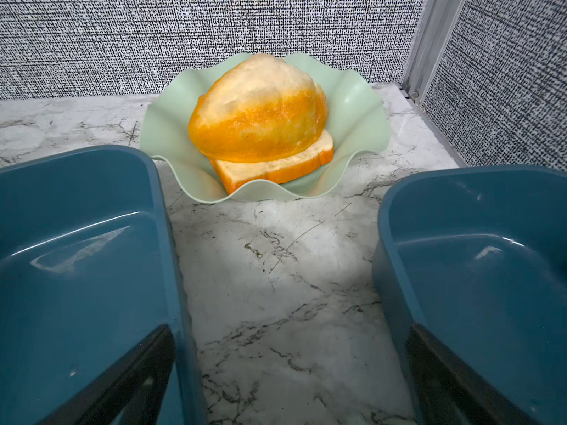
Q: How far from the tips of my gripper is the orange-yellow bread roll @ 255,109? (Unit: cm) Reply in plain English.
A: The orange-yellow bread roll @ 255,109 sits 15.9 cm from the gripper's fingertips.
Q: Range to the blue boxes @ 53,276? (Unit: cm) Reply in plain English.
A: In camera coordinates, the blue boxes @ 53,276 has a depth of 18.4 cm.
Q: From the jaws, how far left or right is the blue boxes @ 53,276? (Unit: cm) Reply in plain English.
A: Measured left/right from the fingertips, the blue boxes @ 53,276 sits 18.7 cm left.
